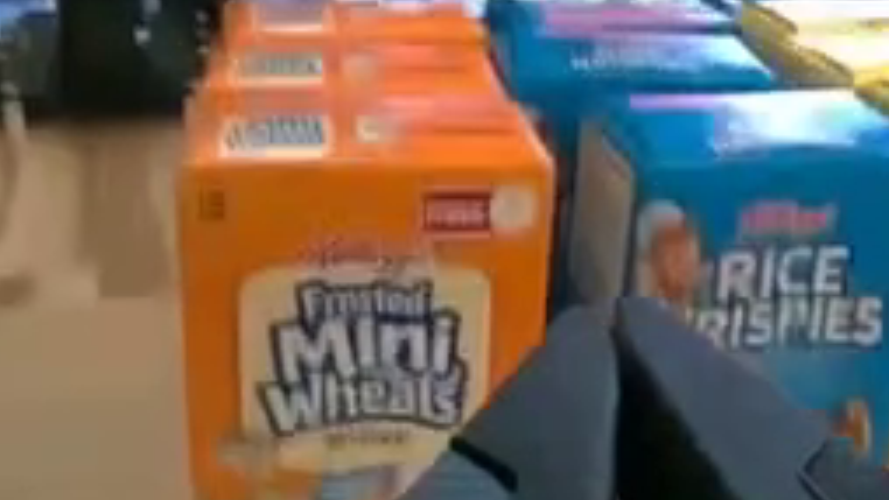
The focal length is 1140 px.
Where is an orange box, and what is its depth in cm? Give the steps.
Position in the image: (260, 19)
Endpoints: (225, 22), (481, 22)
Size in pixels = 481 - 225 = 256 px
Real size: about 7.1 cm
Depth = focal length * real size / size in pixels = 1140 * 7.1 / 256 = 31.6 cm
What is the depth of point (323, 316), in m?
0.225
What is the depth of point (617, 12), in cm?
34.4
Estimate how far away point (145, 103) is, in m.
0.735
